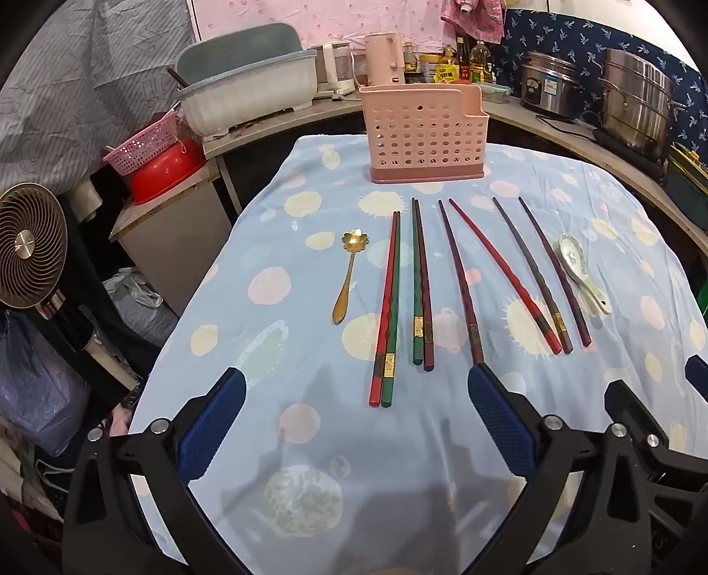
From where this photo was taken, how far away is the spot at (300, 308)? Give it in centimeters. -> The spot at (300, 308) sits about 24.1 cm away.
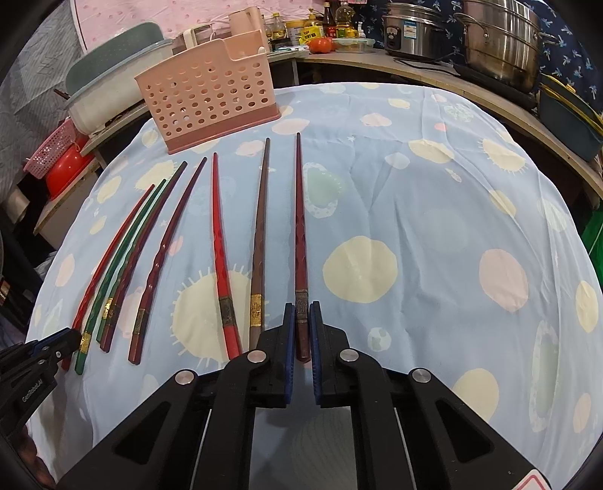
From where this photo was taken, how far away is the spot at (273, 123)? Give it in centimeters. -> The spot at (273, 123) sits about 27.9 cm away.
